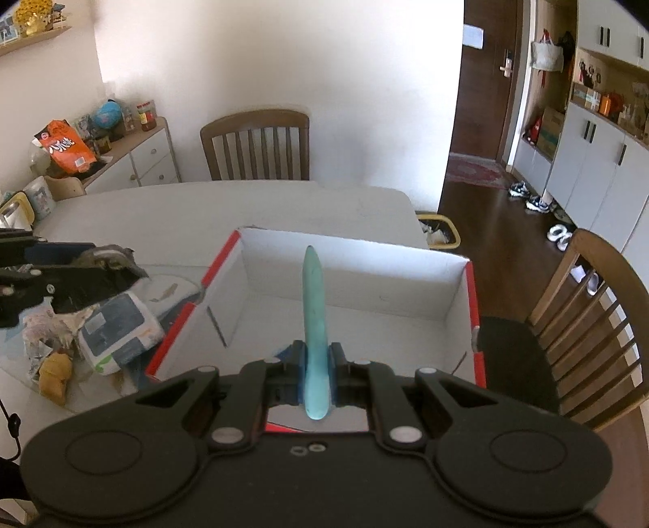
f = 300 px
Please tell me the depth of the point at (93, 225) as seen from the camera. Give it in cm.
60.2 cm
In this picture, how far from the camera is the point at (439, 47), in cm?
82.6 cm
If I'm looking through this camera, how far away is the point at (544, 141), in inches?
69.0 in
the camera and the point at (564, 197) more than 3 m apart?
no
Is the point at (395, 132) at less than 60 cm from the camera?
no
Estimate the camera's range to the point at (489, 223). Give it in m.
1.798 m
